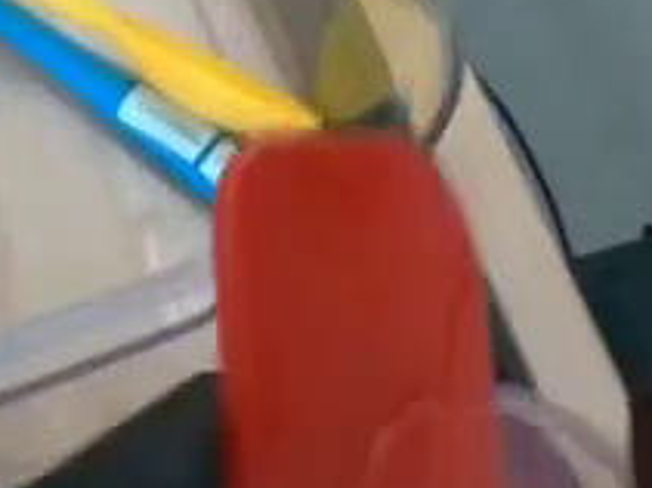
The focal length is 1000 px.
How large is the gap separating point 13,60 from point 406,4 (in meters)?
0.116

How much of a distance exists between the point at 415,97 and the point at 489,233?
1.63 inches

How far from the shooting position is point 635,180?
40.71 inches

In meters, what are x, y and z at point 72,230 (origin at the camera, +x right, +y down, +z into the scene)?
(-0.069, -0.004, 0.275)

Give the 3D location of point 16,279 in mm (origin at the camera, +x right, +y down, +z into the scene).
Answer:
(-82, 9, 269)

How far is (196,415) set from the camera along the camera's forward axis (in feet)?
0.296

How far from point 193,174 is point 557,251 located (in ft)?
0.321

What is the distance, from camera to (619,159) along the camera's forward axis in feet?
3.425

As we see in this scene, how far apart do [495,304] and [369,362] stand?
166 mm

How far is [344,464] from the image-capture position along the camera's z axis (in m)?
0.092

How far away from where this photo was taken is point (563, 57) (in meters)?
1.093

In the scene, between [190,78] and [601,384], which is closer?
[601,384]

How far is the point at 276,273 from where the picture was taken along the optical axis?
9.5 cm

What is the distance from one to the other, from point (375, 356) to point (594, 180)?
3.222 ft

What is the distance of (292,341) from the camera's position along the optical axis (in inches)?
3.67

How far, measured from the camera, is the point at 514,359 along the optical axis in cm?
24.9

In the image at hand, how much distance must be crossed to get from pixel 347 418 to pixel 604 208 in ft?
3.188

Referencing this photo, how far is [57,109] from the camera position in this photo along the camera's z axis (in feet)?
0.951

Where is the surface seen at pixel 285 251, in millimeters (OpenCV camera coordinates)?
(-4, 1, 95)
